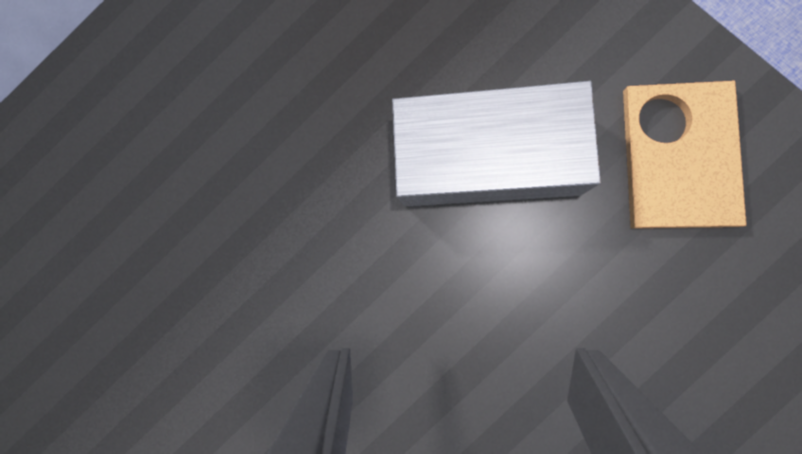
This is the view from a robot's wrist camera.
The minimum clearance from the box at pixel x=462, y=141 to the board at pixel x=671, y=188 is 3.1 centimeters.
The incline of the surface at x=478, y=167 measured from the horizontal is 0°.
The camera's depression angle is 81°.
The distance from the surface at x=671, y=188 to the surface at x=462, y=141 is 14.5 centimeters.
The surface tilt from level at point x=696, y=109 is 1°.
